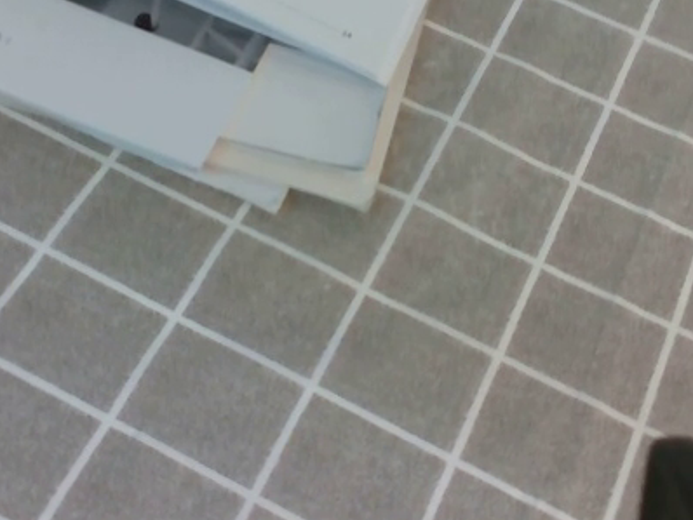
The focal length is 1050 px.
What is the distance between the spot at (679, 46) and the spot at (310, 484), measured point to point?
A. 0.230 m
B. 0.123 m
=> A
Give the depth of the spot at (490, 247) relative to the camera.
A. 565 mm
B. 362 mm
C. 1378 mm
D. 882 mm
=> B
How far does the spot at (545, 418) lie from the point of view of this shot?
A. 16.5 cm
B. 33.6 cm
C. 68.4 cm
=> B
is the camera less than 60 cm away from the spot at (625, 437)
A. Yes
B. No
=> A
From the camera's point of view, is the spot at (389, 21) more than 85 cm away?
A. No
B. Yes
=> A
